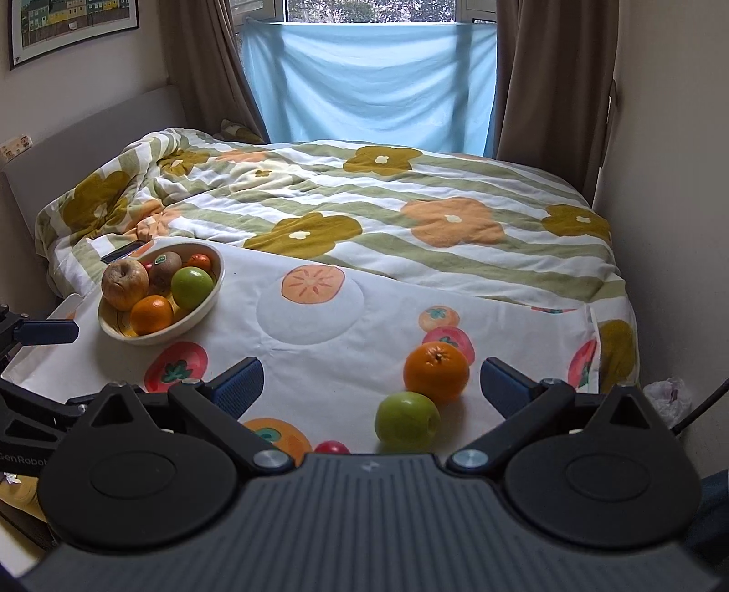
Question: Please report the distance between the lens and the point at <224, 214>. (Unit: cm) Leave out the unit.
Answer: 99.2

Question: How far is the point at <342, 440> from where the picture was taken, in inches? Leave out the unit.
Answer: 10.9

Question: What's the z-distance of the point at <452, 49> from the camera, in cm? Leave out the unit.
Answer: 124.6

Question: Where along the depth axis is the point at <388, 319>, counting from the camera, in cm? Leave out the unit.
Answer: 39.2

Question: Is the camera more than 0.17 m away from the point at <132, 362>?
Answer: Yes

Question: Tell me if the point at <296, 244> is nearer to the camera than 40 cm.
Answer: No

